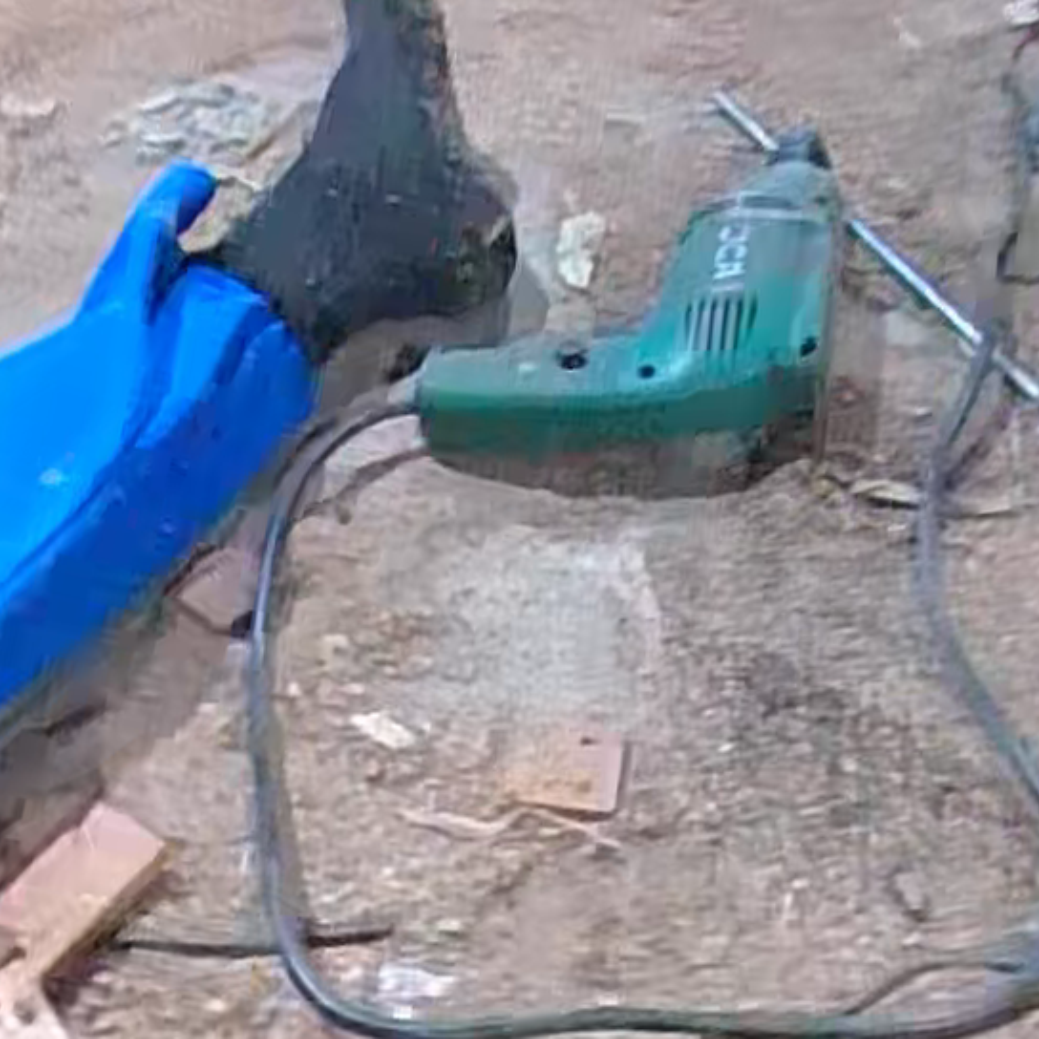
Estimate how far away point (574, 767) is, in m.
0.501
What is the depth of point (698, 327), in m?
0.609
